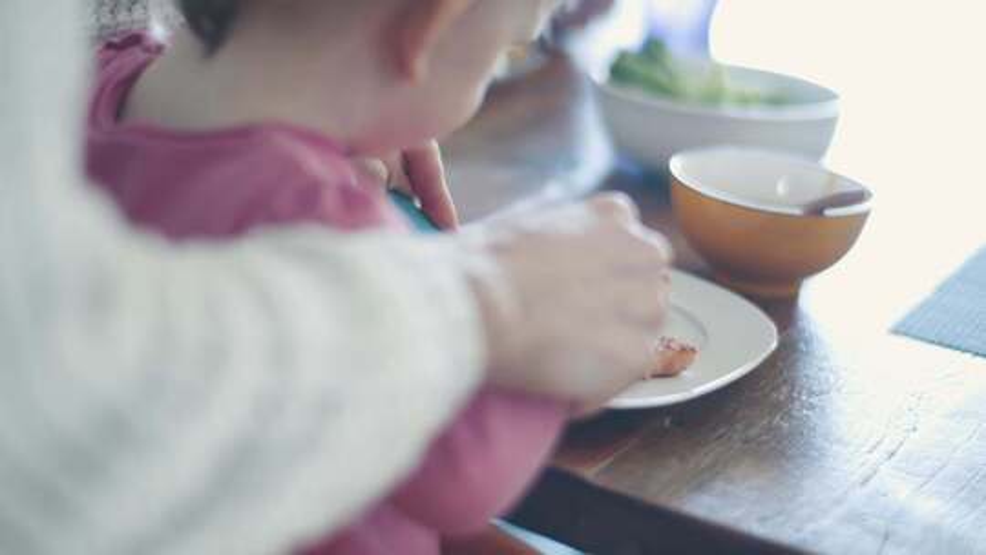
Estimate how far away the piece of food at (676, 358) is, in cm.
77.6
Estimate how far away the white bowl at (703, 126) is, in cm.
121.6
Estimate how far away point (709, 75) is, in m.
1.317
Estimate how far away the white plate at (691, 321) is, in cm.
84.8
